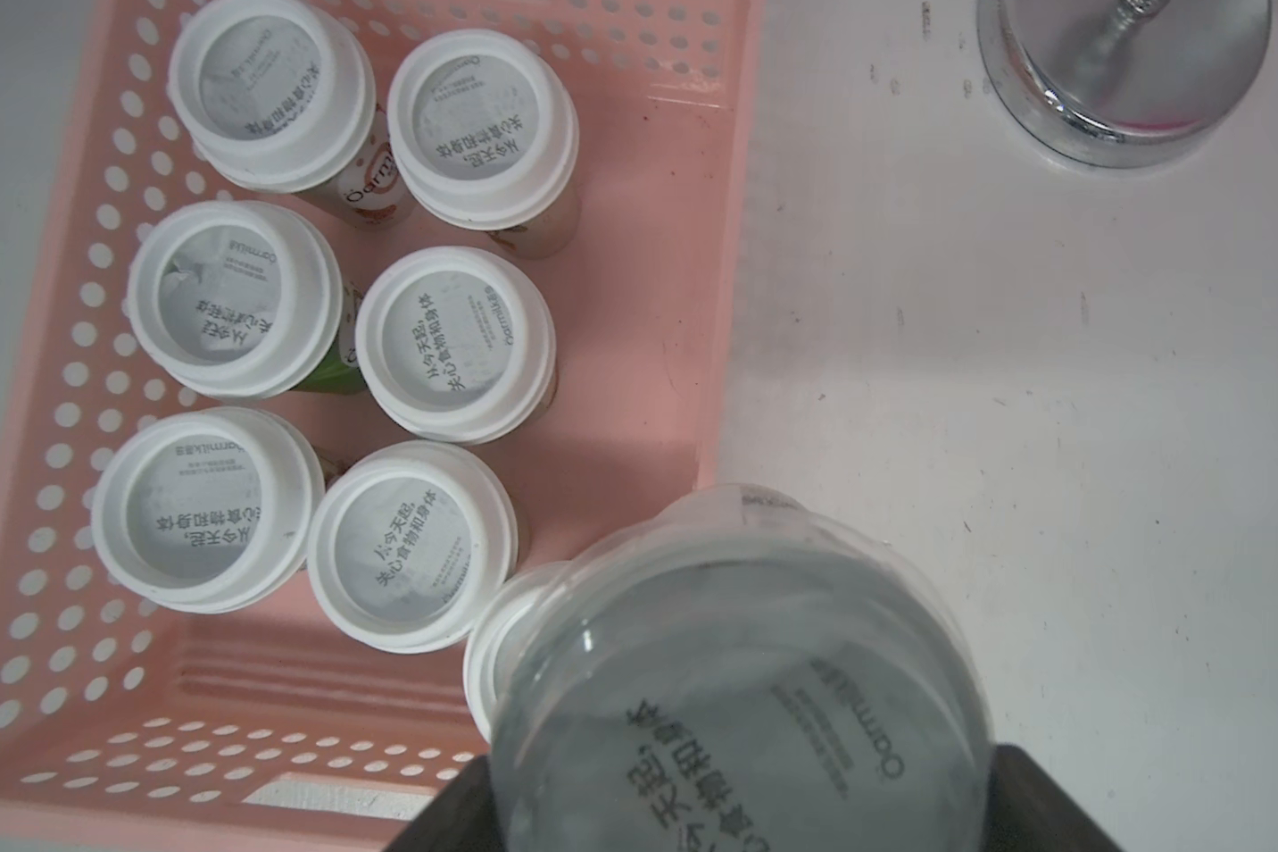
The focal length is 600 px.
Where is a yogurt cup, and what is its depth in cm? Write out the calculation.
Pixel: (457, 328)
Endpoints: (356, 345), (556, 345)
Apparent size = 556 - 356 = 200 px
True size ~ 7.4 cm
Depth = focal length * true size / apparent size = 600 * 7.4 / 200 = 22.2 cm
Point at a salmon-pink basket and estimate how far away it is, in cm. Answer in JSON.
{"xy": [141, 726], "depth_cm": 25.8}
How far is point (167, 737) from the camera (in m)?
0.253
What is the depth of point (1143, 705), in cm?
30.2
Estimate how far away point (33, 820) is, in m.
0.204
